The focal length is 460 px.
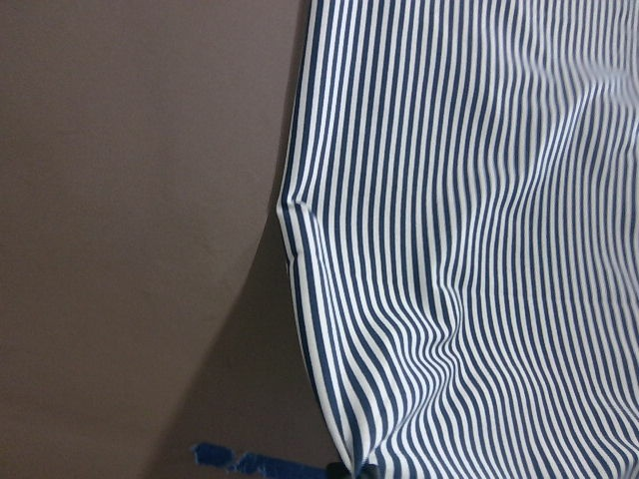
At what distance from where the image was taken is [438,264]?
273 millimetres

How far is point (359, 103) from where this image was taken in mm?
258

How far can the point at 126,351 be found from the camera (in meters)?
0.213

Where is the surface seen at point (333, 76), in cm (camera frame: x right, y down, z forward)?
(0.8, -9.0, 25.1)

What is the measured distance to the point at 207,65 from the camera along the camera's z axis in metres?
0.228

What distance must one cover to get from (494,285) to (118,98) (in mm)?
246

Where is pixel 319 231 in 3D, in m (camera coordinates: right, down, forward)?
(-0.001, -0.006, 0.244)

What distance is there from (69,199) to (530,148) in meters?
0.271

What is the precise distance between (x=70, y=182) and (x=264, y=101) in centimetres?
9.9

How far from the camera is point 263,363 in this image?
0.233 metres

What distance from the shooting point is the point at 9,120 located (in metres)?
0.200

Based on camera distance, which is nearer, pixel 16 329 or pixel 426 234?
pixel 16 329

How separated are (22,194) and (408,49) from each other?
21.4cm

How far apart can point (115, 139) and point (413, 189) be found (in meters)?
0.161

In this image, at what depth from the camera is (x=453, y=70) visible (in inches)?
11.19

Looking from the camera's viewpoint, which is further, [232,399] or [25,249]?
[232,399]

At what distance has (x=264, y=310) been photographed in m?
0.234

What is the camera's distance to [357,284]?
24.6 centimetres

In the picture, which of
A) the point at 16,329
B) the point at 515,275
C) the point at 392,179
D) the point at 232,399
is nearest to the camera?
the point at 16,329

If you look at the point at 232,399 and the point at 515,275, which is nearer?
the point at 232,399

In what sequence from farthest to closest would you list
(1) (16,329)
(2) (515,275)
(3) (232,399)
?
(2) (515,275)
(3) (232,399)
(1) (16,329)

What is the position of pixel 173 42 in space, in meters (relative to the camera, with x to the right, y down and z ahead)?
(-0.070, -0.096, 0.223)
